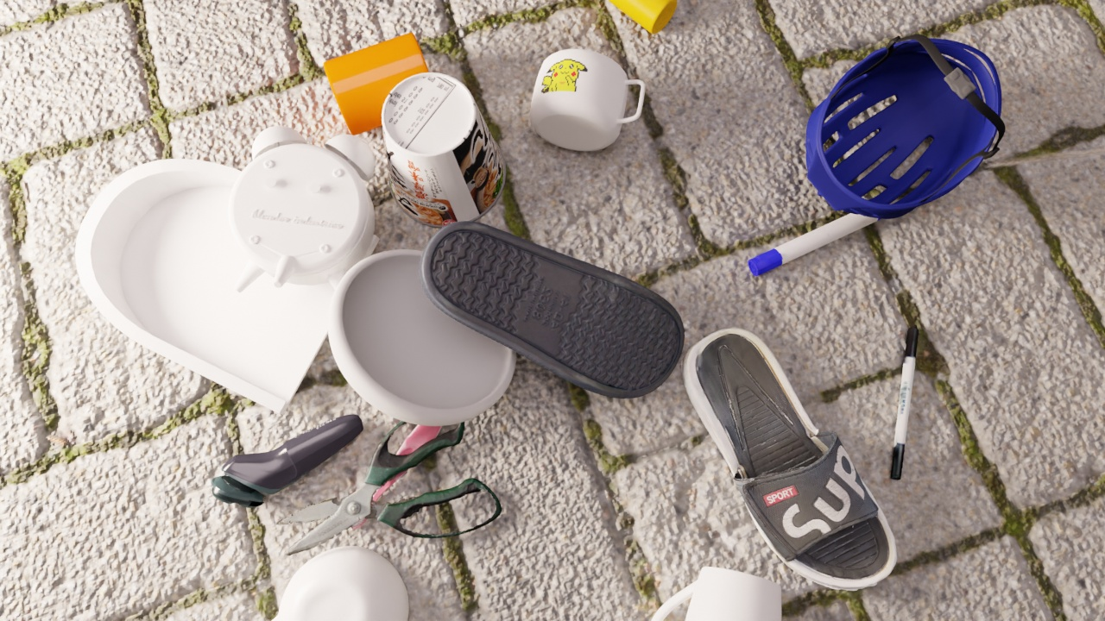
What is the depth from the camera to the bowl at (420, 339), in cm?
72.9
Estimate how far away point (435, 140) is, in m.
0.712
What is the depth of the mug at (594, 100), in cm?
79.4
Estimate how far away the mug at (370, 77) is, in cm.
83.0
